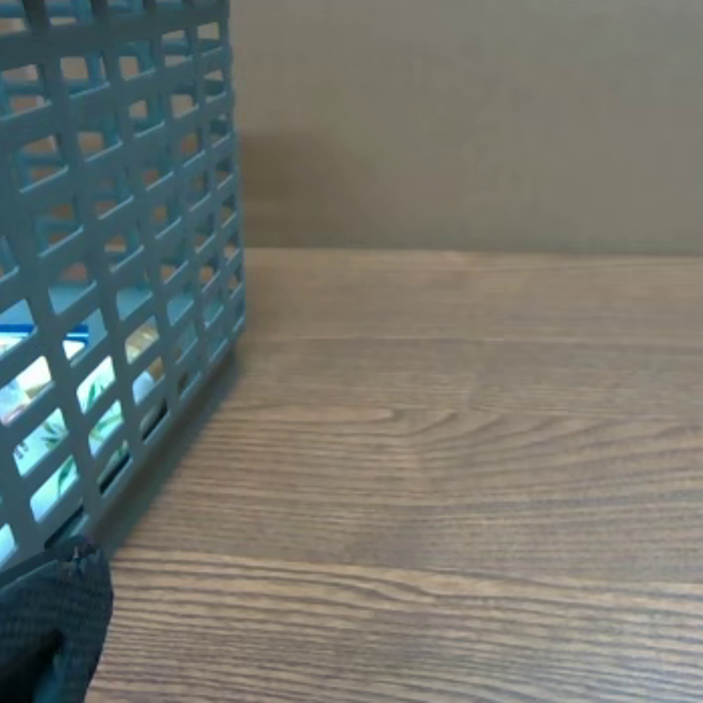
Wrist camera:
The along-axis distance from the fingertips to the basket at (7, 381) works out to 107 millimetres.
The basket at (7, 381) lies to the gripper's left.
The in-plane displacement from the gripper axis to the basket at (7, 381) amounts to 136 millimetres left and 29 millimetres down.
